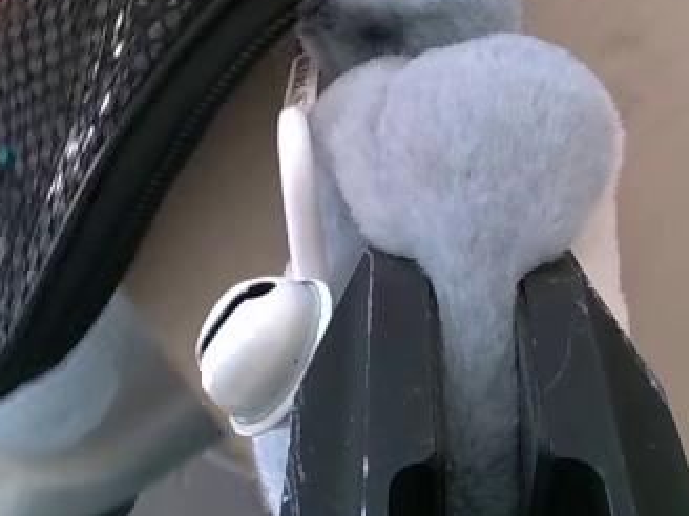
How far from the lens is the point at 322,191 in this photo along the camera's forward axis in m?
0.112

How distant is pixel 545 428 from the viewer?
77mm

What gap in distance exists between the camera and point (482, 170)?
9.4 cm

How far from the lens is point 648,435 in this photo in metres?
0.077

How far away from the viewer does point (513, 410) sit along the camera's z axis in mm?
88

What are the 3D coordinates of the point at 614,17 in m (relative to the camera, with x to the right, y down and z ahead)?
(0.053, -0.048, 0.158)

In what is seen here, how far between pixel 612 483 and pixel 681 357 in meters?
0.090

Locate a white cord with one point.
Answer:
(259, 340)

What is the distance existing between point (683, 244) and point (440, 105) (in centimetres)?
7.8

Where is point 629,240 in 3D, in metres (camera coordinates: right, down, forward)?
(0.055, -0.003, 0.157)

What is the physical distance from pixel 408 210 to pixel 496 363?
0.020 meters

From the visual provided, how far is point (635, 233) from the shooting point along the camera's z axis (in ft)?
0.512

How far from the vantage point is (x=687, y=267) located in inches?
6.00

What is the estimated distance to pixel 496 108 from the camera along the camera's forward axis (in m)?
0.095
